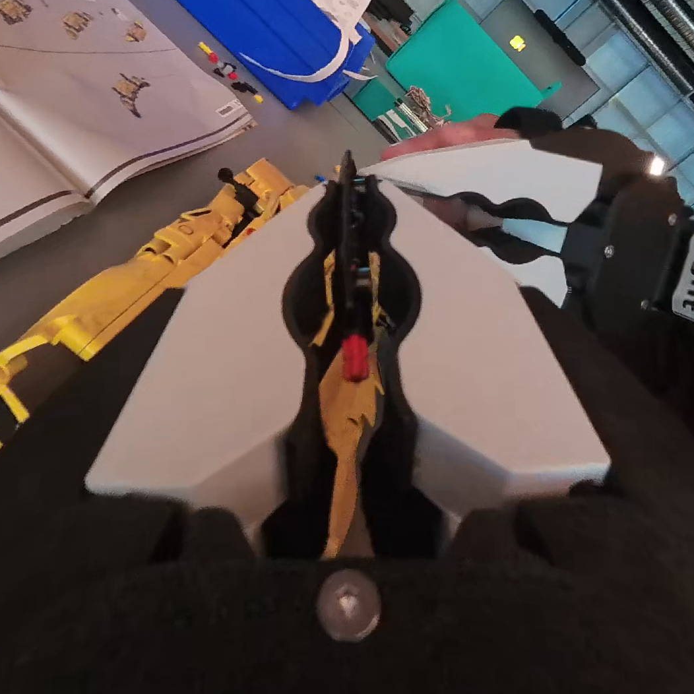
Give the depth of the surface at (459, 391) relative to the camera. No need to be exact.
around 8 centimeters
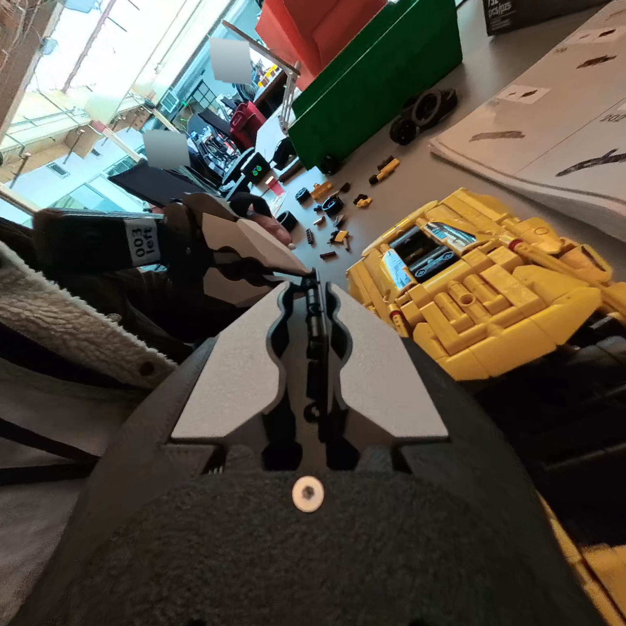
Give the depth of the red bin at (315, 27) relative to the camera. No need to be exact.
around 75 centimeters
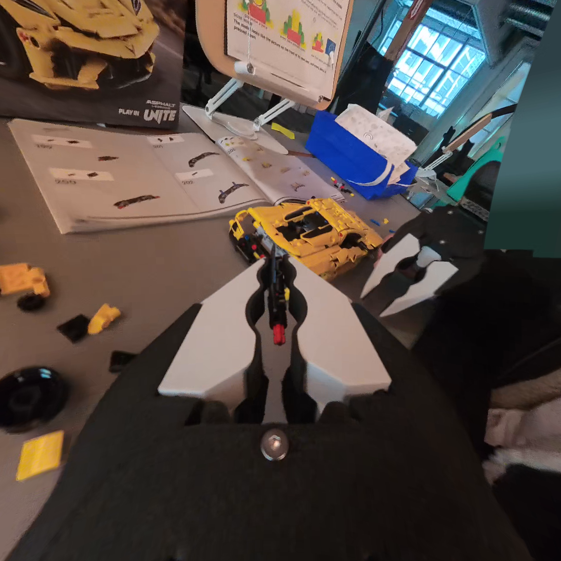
Give the depth of the black strip at (278, 300) relative to the camera. No need to be exact.
around 12 centimeters
